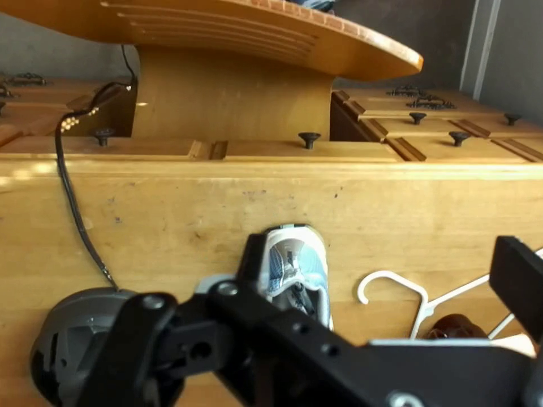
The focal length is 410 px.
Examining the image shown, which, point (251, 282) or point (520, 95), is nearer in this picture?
point (251, 282)

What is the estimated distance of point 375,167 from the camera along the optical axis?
48.9 cm

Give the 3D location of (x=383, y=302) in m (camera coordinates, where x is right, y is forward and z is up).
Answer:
(0.155, 0.565, -0.137)

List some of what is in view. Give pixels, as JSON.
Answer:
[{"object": "white hanger", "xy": [423, 314]}]

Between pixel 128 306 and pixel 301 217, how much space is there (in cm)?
40.2

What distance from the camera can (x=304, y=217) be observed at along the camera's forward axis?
50.4cm

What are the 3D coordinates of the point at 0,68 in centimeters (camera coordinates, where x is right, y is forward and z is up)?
(-70.2, 113.4, 35.3)

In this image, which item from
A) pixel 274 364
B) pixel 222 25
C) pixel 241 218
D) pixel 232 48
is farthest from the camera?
pixel 232 48

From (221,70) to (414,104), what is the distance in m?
0.423

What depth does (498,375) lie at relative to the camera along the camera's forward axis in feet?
0.272

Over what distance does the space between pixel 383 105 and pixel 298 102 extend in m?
0.210

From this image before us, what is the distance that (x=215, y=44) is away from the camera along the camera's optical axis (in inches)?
23.80

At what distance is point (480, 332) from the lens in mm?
539

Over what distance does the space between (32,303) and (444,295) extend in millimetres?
538

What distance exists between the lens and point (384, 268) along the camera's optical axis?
542 millimetres

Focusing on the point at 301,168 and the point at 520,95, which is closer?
the point at 301,168

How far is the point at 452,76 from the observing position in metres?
1.184

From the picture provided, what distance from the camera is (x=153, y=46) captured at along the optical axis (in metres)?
0.740
